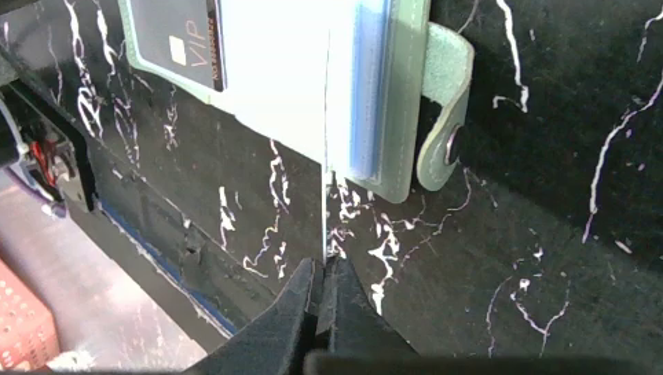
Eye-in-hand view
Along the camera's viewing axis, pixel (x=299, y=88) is 20.6 cm out.
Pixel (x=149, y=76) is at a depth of 29.5 cm.
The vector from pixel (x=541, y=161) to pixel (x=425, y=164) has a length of 3.4 cm.
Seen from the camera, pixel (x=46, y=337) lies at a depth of 78.7 cm.
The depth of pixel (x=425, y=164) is 17.6 cm.
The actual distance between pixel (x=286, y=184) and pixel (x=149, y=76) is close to 10.0 cm.
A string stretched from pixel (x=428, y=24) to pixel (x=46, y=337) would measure 78.1 cm.
